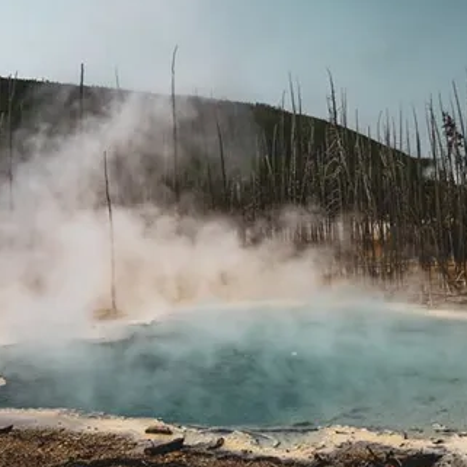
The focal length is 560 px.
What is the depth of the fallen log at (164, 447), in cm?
496.1
